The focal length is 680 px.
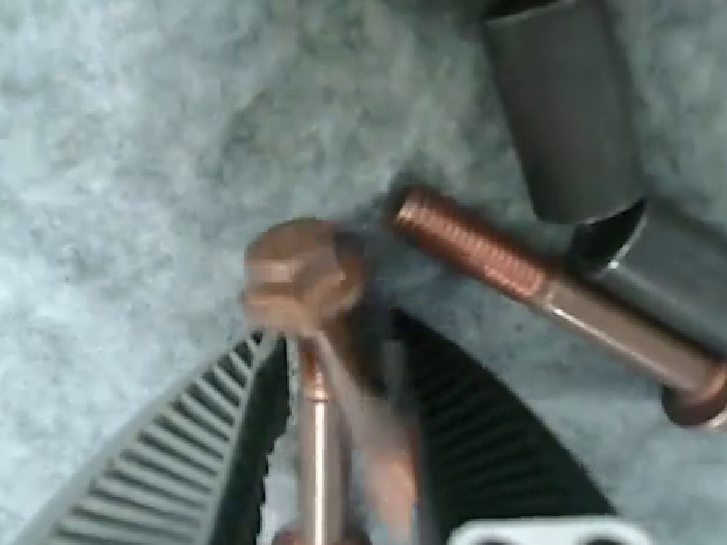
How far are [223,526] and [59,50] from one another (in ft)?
0.255

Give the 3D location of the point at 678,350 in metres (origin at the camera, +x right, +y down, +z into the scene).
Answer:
(0.053, 0.013, 0.117)

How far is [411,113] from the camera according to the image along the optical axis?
112 millimetres

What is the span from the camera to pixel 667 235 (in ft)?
0.349

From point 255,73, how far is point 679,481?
11.2 cm

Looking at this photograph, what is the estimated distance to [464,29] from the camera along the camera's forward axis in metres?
0.107

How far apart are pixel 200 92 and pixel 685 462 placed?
4.51 inches

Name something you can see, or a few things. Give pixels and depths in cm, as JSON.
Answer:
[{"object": "copper bolt", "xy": [306, 276], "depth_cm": 10.2}]

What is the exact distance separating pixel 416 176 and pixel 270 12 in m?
0.036

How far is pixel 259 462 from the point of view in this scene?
0.108m

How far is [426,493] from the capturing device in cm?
9.1

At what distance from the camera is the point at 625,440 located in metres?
0.136

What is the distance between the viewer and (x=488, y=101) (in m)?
0.112

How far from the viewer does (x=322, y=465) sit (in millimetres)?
123

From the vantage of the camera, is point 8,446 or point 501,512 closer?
point 501,512

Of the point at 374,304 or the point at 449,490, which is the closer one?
the point at 449,490

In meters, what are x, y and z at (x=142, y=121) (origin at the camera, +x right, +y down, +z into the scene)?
(-0.037, -0.025, 0.114)
